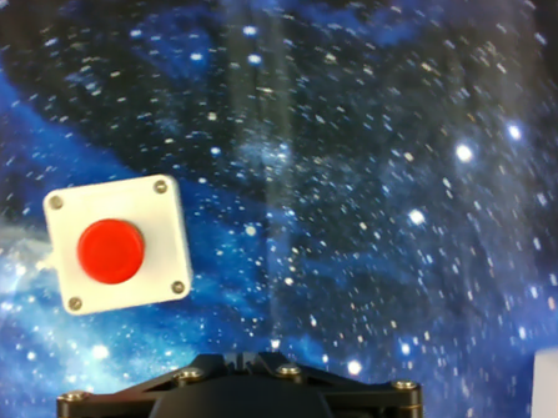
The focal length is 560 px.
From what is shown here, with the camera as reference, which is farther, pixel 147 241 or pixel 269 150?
pixel 269 150

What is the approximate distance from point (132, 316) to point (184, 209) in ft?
0.268

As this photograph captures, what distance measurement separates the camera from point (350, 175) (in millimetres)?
391

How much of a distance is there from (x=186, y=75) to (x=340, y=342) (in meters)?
0.211

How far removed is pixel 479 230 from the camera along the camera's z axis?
1.321 feet

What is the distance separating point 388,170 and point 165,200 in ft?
0.532

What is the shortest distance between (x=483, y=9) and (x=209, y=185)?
22.0cm

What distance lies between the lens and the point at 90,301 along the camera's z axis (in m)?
0.311

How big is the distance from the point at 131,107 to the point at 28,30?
8.2cm

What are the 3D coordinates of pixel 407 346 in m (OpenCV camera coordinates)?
(0.090, 0.097, 0.402)

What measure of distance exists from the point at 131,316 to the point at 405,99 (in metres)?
0.238

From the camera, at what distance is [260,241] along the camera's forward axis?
15.23 inches

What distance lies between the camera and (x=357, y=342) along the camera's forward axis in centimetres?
39.8

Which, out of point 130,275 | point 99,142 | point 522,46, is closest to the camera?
point 130,275

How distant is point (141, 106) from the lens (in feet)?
1.224

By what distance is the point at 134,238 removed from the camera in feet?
0.957

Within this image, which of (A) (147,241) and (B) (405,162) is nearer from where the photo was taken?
(A) (147,241)

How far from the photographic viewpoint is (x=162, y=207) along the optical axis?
1.024 ft

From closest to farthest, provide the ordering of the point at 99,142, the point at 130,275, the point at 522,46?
the point at 130,275 → the point at 99,142 → the point at 522,46

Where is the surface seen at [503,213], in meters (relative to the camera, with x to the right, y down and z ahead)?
(0.156, 0.004, 0.404)

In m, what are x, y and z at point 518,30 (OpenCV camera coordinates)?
(0.162, -0.121, 0.398)

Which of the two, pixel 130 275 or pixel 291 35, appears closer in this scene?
pixel 130 275

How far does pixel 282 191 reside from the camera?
38.6 cm
